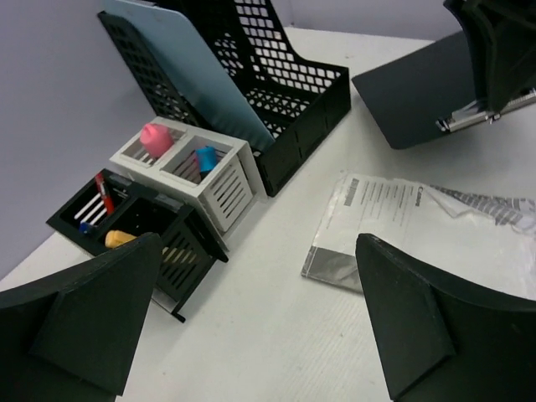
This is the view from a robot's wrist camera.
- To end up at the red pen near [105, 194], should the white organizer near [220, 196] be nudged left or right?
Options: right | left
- left
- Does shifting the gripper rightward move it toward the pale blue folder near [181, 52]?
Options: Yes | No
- No
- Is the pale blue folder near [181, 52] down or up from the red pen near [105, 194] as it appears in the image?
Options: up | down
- up
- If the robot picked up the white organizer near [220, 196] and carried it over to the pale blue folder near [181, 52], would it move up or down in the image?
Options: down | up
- up
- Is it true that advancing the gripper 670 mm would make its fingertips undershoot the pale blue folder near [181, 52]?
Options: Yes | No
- No
